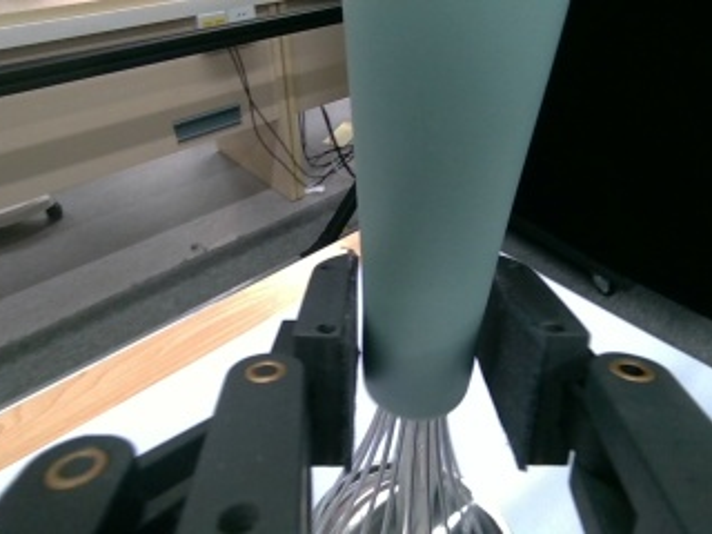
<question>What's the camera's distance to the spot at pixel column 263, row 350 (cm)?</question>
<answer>Approx. 46.0 centimeters</answer>
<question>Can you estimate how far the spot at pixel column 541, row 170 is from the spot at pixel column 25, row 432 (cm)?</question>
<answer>Approx. 130.8 centimeters</answer>
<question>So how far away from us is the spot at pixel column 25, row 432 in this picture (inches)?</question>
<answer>Approx. 16.2 inches</answer>
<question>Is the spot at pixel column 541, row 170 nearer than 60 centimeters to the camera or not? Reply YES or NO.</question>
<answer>NO</answer>
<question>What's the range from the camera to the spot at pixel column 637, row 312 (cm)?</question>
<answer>Approx. 140.0 centimeters</answer>
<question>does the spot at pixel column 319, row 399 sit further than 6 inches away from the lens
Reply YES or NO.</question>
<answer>NO</answer>
